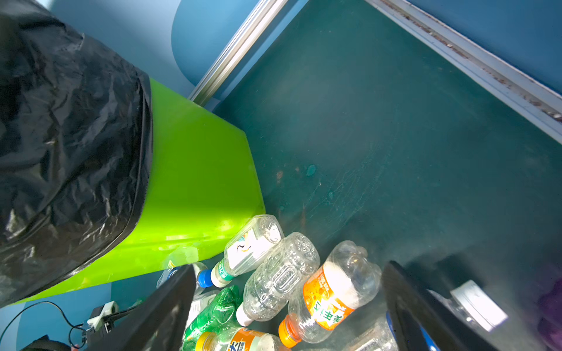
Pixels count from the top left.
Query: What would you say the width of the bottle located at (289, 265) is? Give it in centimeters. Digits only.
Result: 5.8
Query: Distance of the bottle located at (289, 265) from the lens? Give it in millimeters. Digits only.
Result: 266
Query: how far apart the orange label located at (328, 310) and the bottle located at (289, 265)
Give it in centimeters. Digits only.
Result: 6.5
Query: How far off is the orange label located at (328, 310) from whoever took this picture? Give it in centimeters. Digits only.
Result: 22.7
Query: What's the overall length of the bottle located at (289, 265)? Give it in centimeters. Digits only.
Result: 16.4
